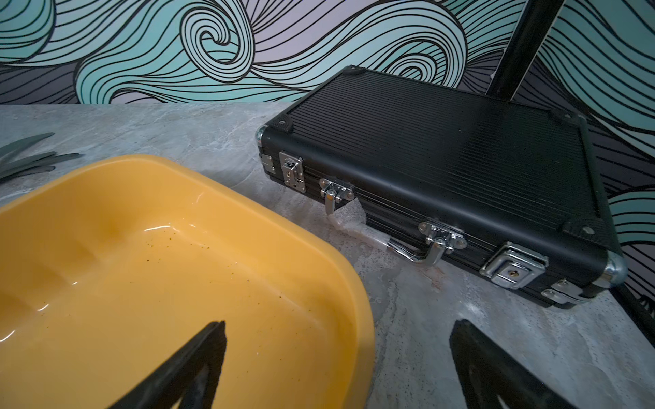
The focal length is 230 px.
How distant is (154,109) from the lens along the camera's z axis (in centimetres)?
39.2

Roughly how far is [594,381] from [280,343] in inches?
8.31

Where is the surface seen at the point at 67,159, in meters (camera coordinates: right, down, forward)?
(-0.353, -0.052, 0.305)

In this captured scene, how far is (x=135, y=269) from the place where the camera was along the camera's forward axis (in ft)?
0.634

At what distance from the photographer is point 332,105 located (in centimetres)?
26.8

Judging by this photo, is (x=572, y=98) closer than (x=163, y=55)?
Yes

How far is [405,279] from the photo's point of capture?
0.627ft

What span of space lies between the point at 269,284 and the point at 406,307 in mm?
110

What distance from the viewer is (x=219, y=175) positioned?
28.4cm

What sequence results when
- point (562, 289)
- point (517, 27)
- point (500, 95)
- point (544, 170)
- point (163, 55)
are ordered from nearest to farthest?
point (562, 289), point (544, 170), point (517, 27), point (163, 55), point (500, 95)

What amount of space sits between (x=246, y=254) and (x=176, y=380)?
12.7cm

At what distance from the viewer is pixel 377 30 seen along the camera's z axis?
1.183 ft

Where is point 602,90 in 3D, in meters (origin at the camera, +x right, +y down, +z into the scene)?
(0.319, -0.124, 0.271)

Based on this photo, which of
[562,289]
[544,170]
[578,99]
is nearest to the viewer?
[562,289]

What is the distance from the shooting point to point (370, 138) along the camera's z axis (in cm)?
22.4

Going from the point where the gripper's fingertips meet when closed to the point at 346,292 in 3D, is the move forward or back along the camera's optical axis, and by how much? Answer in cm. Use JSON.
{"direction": "forward", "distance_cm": 3.1}

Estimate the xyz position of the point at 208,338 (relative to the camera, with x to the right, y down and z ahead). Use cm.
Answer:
(-4.7, 4.8, 8.7)

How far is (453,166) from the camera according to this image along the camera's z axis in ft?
0.642

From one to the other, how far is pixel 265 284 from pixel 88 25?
0.480m

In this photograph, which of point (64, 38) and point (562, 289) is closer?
point (562, 289)

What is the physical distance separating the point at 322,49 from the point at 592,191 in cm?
37.3

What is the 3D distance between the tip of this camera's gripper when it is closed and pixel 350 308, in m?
0.029

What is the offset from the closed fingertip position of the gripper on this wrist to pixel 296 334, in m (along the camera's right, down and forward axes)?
(-0.027, 0.039, 0.071)

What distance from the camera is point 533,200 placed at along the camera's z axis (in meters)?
0.173

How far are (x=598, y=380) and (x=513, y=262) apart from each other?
0.293 feet

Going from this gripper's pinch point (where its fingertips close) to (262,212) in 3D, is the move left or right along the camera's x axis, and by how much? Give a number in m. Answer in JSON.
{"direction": "left", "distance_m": 0.051}
